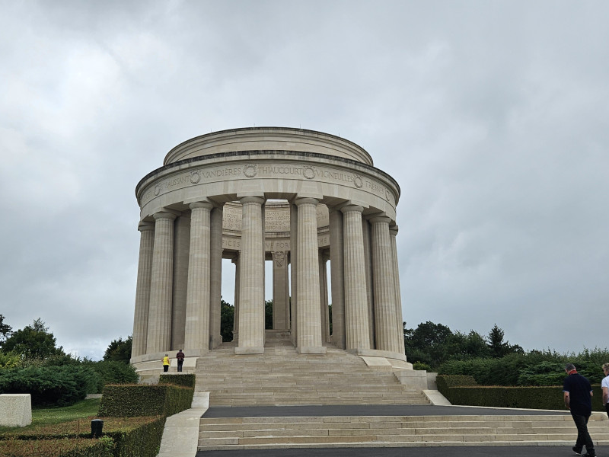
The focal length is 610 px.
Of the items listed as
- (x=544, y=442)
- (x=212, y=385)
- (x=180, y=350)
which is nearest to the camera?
(x=544, y=442)

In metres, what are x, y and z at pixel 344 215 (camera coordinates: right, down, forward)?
(2.66, -0.84, 41.07)

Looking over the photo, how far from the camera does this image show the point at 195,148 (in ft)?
142

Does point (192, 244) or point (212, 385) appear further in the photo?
point (192, 244)

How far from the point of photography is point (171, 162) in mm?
44656

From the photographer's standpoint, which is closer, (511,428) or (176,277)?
(511,428)

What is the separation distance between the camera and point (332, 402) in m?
26.7

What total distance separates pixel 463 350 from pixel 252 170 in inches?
1407

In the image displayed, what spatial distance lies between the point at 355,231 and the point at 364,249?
3.00m

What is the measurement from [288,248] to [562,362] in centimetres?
3149

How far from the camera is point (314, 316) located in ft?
123

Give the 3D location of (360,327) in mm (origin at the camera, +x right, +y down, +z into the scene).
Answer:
(3560, 6301, 39223)

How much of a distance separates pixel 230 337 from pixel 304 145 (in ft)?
118

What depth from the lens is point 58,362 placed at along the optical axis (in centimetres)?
2975

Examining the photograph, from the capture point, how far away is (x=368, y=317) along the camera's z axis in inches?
1579

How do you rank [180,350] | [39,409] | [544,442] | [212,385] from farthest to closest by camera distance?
[180,350], [212,385], [39,409], [544,442]

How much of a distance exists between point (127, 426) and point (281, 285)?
41801 mm

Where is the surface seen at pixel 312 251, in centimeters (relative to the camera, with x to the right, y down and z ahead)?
(49, 147, 3882)

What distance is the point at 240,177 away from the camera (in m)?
38.9

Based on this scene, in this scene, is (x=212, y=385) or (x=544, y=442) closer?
(x=544, y=442)

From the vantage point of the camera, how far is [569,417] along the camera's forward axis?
17.7 metres

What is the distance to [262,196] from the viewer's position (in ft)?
128

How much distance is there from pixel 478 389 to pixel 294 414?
36.0 feet
